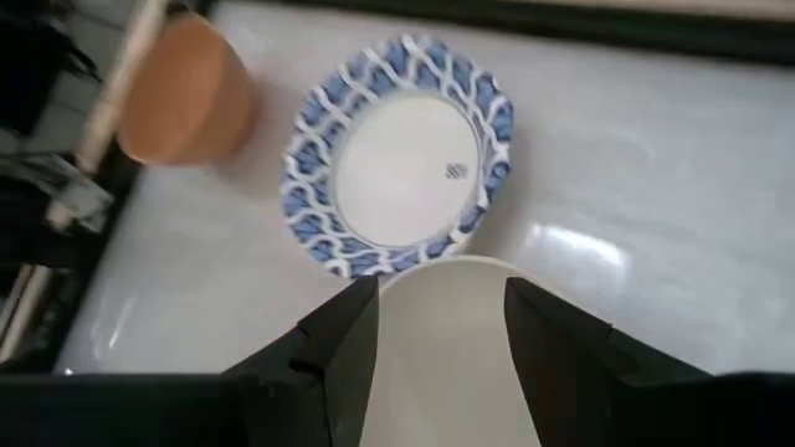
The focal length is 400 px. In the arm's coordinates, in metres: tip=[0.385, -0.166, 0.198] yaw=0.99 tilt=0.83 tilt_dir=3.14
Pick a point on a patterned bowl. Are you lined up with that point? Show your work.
Patterned bowl: pixel (399, 167)
Going straight down, the gripper lands at: (560, 327)
Offset right in the image ~ -0.113 m
Offset up in the image ~ 0.135 m
Image right, in the arm's axes = (cos(yaw), sin(yaw)) = (cos(0.99), sin(0.99)) = (0.549, 0.836)
Image up, in the arm's axes = (-sin(yaw), cos(yaw)) = (-0.836, 0.549)
Move = offset right * image right + offset up * image up = -0.113 * (0.549, 0.836) + 0.135 * (-0.836, 0.549) = (-0.175, -0.020) m
Goal = tip + move = (0.385, -0.166) + (-0.175, -0.020) = (0.210, -0.186) m
Distance to move = sqrt((-0.175)**2 + (-0.020)**2) = 0.176 m
Lined up (within 0.02 m)? 0.176 >= 0.02, so no
